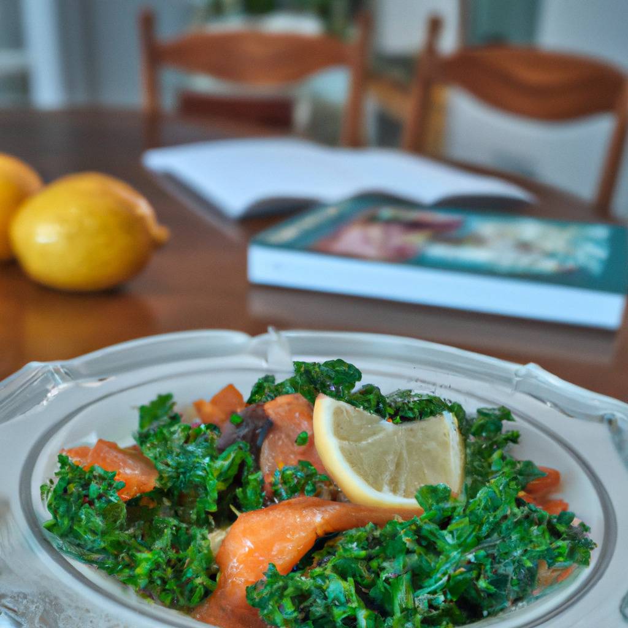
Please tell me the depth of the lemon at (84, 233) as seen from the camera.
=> Close to 25.7 inches.
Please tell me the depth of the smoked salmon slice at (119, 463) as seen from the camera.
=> Close to 18.3 inches.
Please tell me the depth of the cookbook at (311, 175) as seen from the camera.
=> Close to 37.5 inches.
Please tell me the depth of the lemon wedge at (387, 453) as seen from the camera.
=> Close to 17.8 inches.
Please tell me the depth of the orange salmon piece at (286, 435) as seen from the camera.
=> Close to 18.4 inches.
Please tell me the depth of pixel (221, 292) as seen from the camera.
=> Close to 27.4 inches.
